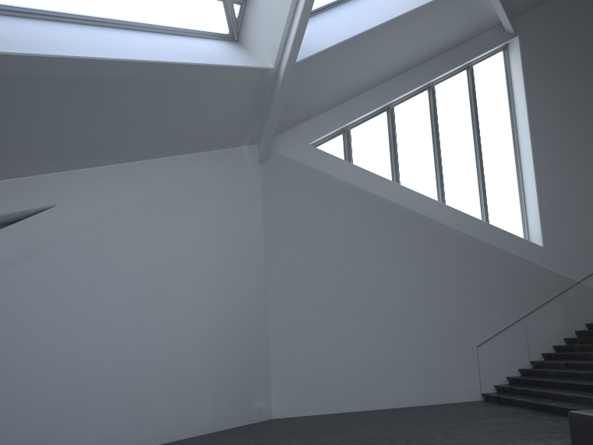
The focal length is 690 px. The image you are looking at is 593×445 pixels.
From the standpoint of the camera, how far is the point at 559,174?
18549mm

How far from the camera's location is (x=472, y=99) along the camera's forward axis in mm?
18651

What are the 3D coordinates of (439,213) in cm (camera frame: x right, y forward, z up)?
(350, 1697, 21)

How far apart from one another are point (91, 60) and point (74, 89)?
1.52 feet

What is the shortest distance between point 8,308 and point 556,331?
13560 mm

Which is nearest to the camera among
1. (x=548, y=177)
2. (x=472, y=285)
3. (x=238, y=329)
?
(x=238, y=329)

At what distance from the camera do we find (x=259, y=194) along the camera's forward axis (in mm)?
15333

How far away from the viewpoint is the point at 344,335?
1548 centimetres

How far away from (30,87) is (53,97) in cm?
47

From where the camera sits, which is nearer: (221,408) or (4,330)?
(4,330)

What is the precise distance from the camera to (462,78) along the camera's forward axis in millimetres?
18777

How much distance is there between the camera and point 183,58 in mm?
11346

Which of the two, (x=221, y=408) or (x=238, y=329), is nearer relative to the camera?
(x=221, y=408)

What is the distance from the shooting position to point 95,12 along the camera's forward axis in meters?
10.5

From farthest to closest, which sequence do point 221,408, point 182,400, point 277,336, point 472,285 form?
point 472,285, point 277,336, point 221,408, point 182,400

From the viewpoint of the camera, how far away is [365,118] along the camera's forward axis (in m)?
17.3

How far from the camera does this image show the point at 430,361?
16.1 meters

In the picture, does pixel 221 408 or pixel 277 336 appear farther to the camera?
pixel 277 336

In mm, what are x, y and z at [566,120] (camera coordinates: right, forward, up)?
(7432, 19000, 2805)

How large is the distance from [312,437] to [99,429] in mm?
3338

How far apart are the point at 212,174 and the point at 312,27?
403 cm

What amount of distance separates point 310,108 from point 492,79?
6175 mm

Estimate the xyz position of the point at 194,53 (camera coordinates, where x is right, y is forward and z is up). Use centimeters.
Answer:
(-176, 1191, 291)
